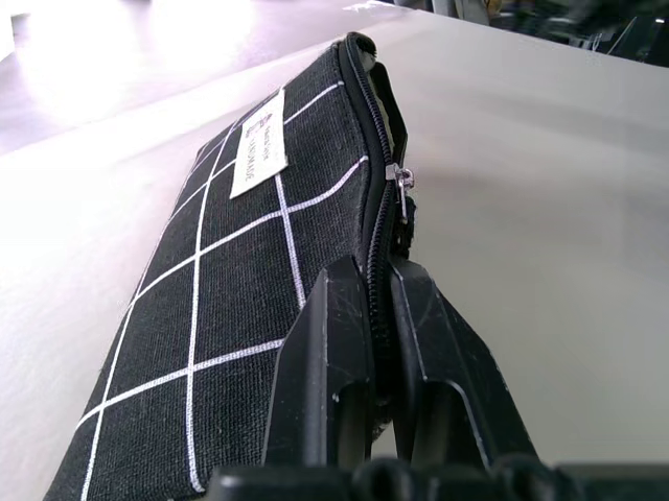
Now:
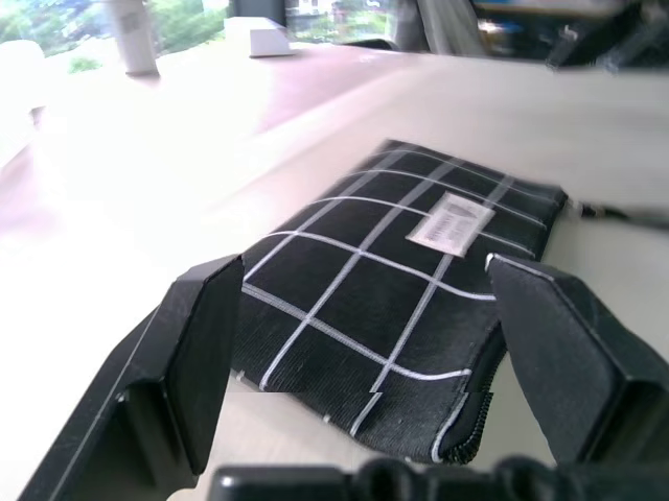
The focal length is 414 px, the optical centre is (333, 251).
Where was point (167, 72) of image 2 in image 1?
out of view
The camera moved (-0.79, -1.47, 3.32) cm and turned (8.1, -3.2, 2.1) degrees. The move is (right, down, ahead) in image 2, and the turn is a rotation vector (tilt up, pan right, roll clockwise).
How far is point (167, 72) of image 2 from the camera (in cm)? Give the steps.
In image 1: out of view, so can't triangulate
Depth by eye ≈ 58.0 cm
